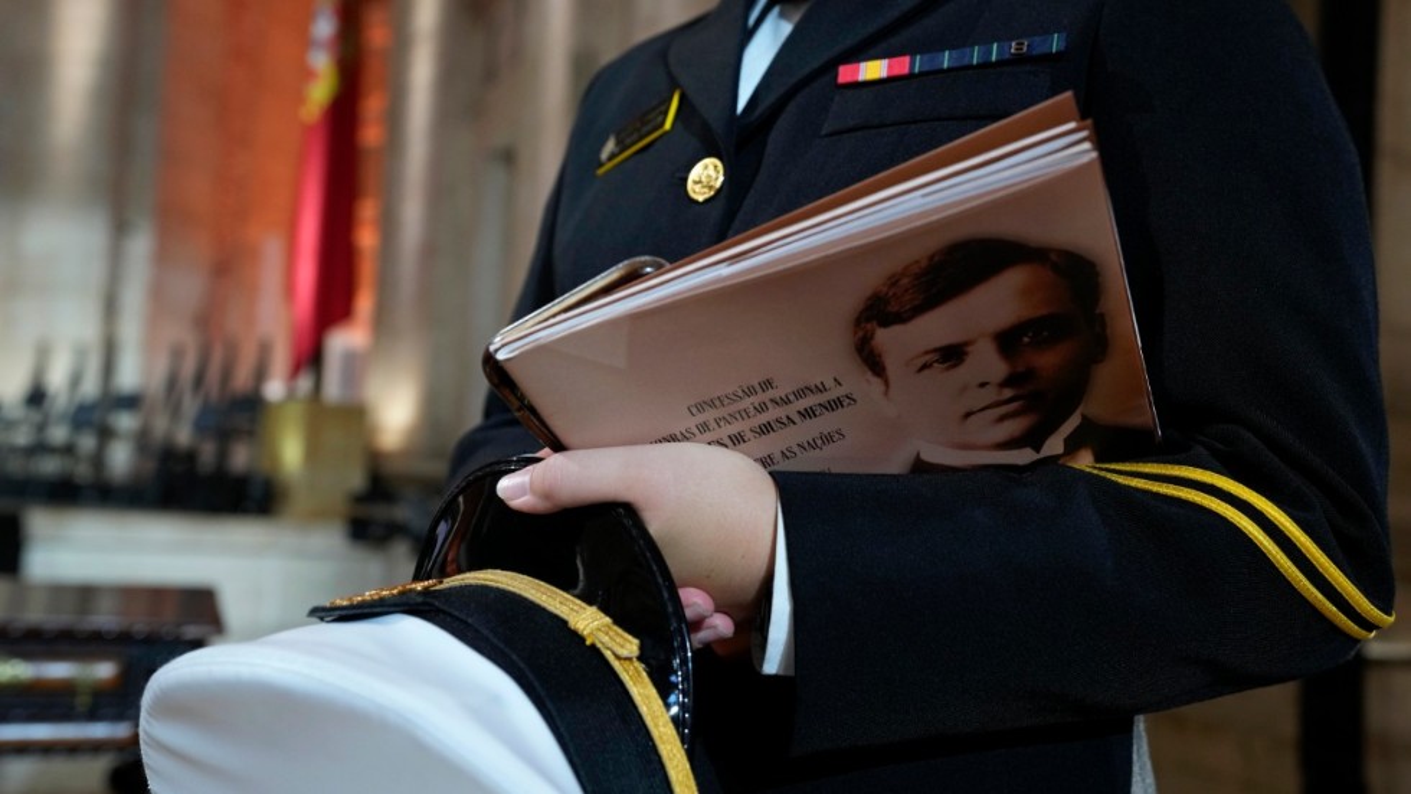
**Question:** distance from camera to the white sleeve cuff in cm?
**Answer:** 73.4

